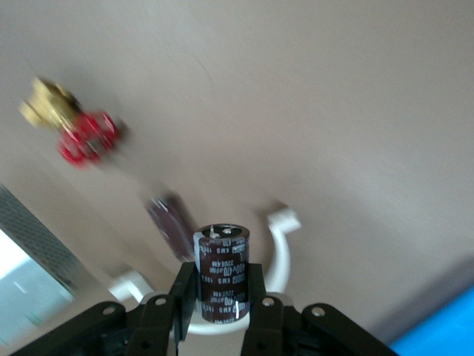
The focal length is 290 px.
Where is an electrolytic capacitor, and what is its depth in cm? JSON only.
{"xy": [221, 274], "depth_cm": 14.3}
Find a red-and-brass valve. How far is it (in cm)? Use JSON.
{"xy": [71, 130], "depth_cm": 22.0}
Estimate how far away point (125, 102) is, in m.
0.26
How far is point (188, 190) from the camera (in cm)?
28.4
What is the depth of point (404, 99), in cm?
26.4
